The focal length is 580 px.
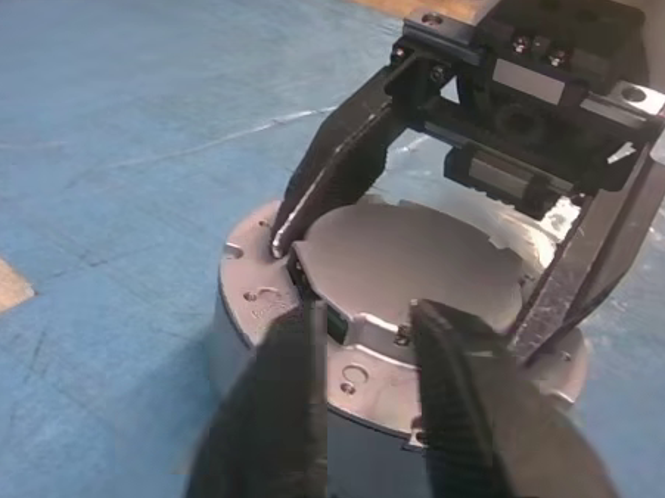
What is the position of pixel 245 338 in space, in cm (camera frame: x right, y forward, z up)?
(-1.9, 12.8, -2.0)

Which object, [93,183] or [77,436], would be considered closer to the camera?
[77,436]

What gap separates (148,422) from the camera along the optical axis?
0.468 ft

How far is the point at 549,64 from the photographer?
0.514 ft

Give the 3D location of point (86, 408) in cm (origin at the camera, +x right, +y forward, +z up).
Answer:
(-6.2, 14.2, -4.0)

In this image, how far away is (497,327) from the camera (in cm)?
13.6

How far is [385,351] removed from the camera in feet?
0.425

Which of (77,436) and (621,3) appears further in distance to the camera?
(621,3)

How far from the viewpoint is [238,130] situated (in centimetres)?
30.7

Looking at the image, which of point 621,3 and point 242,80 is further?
point 242,80

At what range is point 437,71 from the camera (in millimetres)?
176

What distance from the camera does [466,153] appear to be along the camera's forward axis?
18.6 cm

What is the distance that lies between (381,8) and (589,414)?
61.9cm

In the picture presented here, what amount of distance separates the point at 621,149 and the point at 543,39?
37 millimetres

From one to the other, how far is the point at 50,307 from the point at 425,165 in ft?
0.712

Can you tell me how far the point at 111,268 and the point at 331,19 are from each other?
46.8cm

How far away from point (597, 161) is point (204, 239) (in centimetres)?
13.3

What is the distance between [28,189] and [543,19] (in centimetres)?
18.7

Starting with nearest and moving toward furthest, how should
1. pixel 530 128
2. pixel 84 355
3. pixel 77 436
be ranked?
pixel 77 436
pixel 84 355
pixel 530 128

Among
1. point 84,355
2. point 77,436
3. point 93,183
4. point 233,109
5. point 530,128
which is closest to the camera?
point 77,436

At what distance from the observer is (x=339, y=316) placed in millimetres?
131

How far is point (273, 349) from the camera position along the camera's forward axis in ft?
0.270

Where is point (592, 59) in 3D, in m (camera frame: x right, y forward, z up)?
(0.067, 0.154, 0.049)
